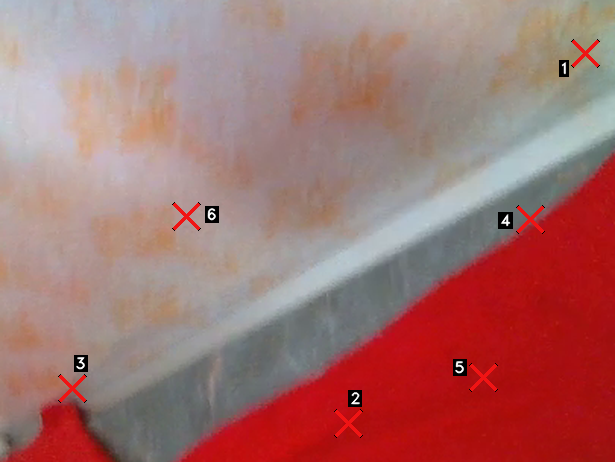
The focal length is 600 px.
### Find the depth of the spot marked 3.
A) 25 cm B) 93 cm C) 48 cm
C

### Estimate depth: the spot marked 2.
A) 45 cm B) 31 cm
B

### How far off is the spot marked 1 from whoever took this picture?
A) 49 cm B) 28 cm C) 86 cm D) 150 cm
B

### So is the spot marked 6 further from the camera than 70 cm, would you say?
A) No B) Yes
A

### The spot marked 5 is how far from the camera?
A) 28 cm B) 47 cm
A

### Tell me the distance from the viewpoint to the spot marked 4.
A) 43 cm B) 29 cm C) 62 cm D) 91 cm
B

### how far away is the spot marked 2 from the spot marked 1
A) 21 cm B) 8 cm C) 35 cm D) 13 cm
A

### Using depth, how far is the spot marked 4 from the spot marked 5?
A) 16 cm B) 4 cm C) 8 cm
C

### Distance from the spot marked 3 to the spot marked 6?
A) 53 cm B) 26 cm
B

